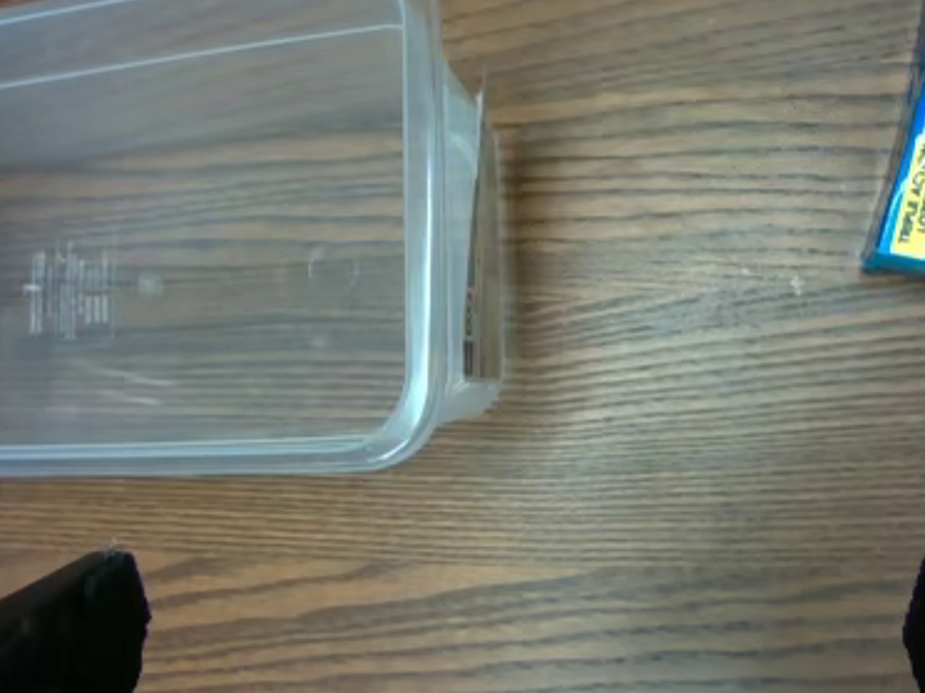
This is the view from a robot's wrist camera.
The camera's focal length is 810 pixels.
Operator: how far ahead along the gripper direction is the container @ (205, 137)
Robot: approximately 0.253 m
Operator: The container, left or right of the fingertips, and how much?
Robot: 0.128 m to the left
